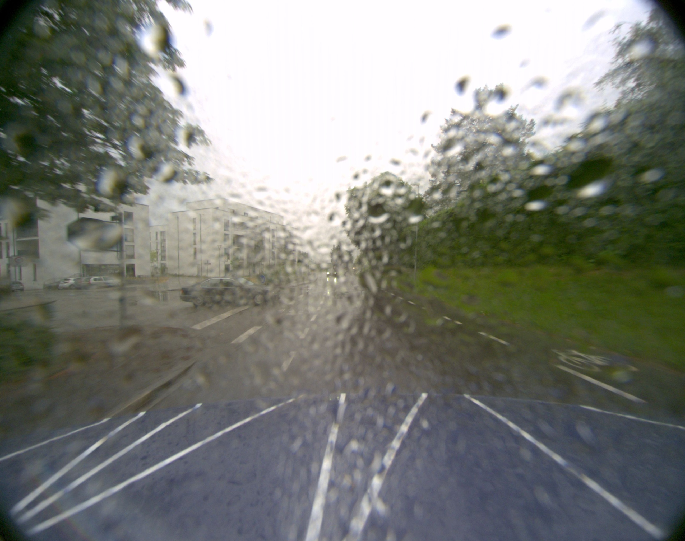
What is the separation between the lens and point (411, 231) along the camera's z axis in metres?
24.2

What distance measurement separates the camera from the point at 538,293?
804 cm

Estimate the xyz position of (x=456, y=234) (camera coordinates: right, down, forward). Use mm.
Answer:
(8061, -2753, 17238)

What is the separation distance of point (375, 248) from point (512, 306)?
28.1m

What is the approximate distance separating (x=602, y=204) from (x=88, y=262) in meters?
56.3

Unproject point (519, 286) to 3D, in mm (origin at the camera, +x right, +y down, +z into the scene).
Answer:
(6578, 494, 8989)

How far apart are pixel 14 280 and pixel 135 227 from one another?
57.5ft

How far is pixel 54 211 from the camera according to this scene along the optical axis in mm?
4308

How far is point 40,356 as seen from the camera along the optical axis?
3.72 m

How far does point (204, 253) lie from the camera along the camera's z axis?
4863 cm

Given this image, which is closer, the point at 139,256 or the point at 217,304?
the point at 217,304

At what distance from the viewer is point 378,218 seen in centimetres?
2933

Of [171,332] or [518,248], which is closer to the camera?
[171,332]

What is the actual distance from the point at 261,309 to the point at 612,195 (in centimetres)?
1260

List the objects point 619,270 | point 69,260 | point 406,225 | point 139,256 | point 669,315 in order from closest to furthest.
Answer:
point 669,315, point 619,270, point 406,225, point 69,260, point 139,256

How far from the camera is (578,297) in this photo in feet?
22.1

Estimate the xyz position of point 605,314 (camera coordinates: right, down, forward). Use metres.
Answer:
(5.98, 0.94, 5.50)

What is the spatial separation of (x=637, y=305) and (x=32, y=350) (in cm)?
1168

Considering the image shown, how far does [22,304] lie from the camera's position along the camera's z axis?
14577 mm

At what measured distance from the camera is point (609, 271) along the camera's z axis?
287 inches

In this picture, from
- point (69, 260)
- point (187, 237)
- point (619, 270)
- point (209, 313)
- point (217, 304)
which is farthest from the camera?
point (187, 237)

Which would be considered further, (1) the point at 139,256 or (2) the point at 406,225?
(1) the point at 139,256

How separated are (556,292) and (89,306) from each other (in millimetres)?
22148
